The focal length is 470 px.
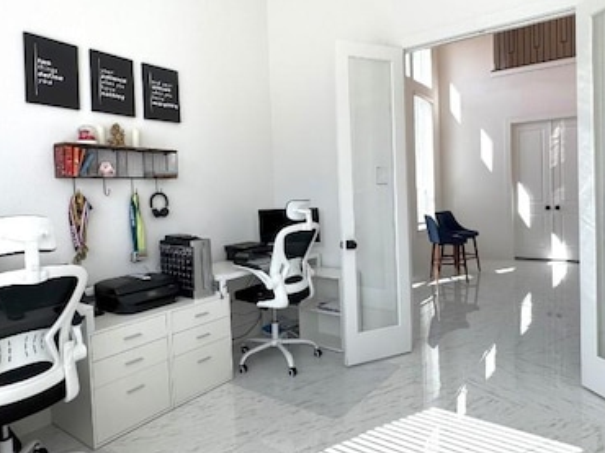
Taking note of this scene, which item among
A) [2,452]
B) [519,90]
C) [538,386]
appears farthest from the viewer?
[519,90]

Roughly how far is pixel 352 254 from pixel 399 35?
5.92 ft

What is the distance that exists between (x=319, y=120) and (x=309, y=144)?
9.5 inches

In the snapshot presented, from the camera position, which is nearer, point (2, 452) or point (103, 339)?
point (2, 452)

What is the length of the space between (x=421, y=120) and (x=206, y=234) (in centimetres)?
471

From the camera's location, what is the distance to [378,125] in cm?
369

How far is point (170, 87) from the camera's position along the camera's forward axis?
11.7ft

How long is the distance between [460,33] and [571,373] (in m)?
2.48

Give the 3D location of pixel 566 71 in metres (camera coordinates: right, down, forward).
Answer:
(4.03, -2.38, 7.07)

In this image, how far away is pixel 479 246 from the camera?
26.1ft

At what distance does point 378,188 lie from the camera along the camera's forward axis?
12.3 ft

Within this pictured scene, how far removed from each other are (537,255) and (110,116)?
685 centimetres

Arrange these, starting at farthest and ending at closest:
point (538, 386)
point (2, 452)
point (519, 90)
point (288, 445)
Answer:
point (519, 90) → point (538, 386) → point (288, 445) → point (2, 452)

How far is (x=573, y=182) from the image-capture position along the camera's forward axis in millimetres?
7116

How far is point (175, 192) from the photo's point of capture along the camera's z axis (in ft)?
12.0

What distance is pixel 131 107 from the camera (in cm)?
331

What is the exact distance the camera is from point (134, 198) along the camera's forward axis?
3.31m

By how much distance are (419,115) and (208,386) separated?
5.55m

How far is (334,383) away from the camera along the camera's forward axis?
326 centimetres

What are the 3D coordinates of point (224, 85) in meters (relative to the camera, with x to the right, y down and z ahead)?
(-0.67, -1.23, 4.07)

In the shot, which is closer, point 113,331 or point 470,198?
point 113,331

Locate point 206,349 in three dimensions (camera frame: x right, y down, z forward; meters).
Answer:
(-0.63, 0.80, 3.18)
